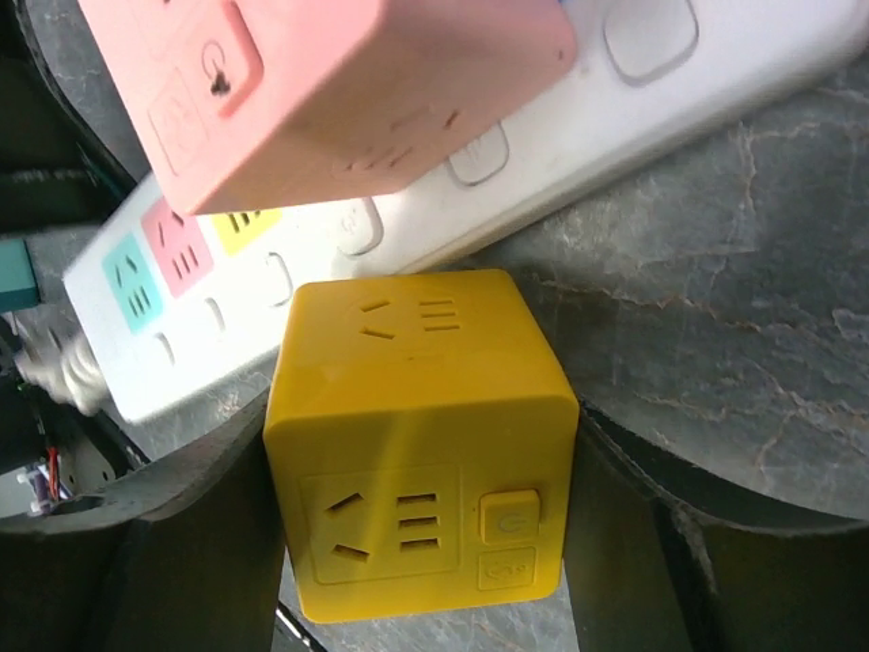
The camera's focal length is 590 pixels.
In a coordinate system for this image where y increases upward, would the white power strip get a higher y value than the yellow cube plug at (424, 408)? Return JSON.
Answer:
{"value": "yes"}
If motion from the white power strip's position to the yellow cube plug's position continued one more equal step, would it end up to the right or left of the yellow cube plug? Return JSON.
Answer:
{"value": "right"}
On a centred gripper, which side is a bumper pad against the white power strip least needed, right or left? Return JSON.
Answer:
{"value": "right"}
